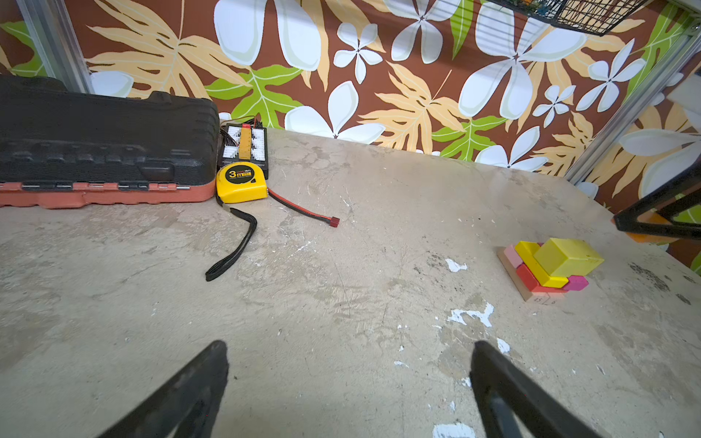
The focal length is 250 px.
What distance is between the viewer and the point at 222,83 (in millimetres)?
479

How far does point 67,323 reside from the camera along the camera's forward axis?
181 millimetres

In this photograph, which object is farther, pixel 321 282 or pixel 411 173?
pixel 411 173

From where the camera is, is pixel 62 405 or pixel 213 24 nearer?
pixel 62 405

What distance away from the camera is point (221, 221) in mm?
288

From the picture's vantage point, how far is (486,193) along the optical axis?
51.3cm

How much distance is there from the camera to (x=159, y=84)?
46.5cm

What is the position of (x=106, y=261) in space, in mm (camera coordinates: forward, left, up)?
(221, 220, -36)

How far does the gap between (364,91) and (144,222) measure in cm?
44.5

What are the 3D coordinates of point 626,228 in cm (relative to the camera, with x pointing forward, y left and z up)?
(23.4, -26.1, -0.8)

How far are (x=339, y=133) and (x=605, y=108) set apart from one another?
69.1cm

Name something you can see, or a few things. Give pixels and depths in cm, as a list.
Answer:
- table [342, 266]: 28.2 cm
- tape measure [243, 181]: 30.8 cm
- tool case [102, 139]: 24.9 cm

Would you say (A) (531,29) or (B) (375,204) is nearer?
(B) (375,204)

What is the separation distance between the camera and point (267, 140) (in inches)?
18.00

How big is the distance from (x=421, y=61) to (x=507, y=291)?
0.437 meters

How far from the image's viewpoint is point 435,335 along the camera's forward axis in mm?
247

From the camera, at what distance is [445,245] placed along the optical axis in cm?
35.4

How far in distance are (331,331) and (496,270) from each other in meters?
0.250
